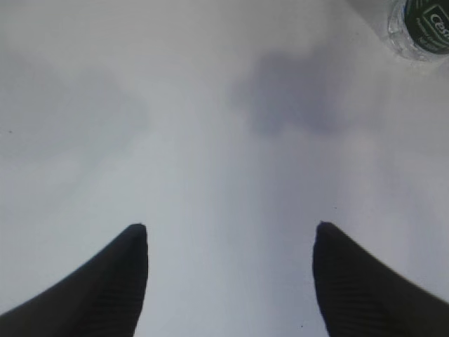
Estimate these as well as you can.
[request] I'd like to know the vertical offset, gripper frame, from my fingers' line to the bottle. A rough figure will do.
[reply] 7 cm up.
[request] Tell me the distance from the camera to the bottle. A rough figure will do.
[reply] ~25 cm.
[request] How far do I shift left or right to line up with the bottle? A rough figure will do.
[reply] 14 cm right.
